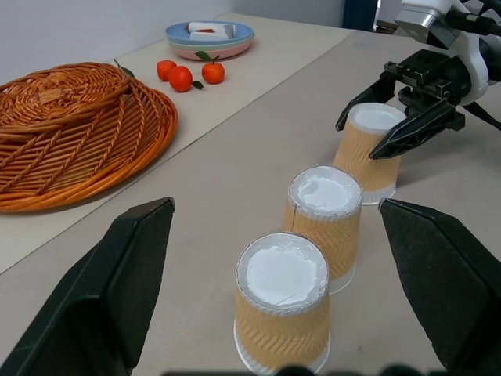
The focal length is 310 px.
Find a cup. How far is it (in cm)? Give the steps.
Pixel: (282, 319)
Endpoints: (235, 305), (328, 302)
Apparent size = √((328 - 235)² + (305 - 302)²) = 93 px
Real size ≈ 5.2 cm
Distance = focal length · real size / apparent size = 310 · 5.2 / 93 = 17.3 cm
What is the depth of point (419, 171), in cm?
33.7
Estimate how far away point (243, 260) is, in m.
0.18
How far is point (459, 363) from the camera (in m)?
0.07
